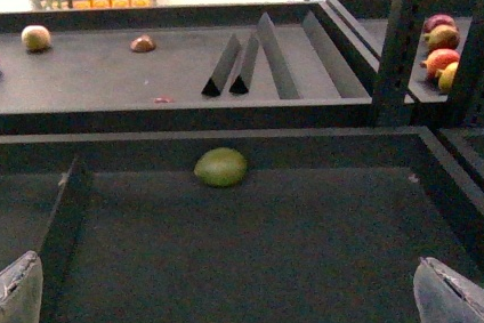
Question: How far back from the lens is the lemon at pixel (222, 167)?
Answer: 0.777 meters

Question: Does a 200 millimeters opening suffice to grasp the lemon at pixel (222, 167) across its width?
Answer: Yes

